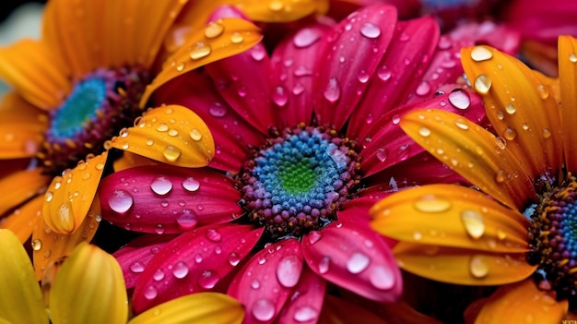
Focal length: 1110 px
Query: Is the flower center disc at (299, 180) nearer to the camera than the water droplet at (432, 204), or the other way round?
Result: water droplet
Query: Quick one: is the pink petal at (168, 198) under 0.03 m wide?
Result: yes
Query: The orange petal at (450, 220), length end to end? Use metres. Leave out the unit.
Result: 0.023
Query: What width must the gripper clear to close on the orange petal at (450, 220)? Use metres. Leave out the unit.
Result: 0.009
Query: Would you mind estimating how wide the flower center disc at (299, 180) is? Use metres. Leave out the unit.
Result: 0.019
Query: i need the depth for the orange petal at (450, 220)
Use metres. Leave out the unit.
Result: 0.163
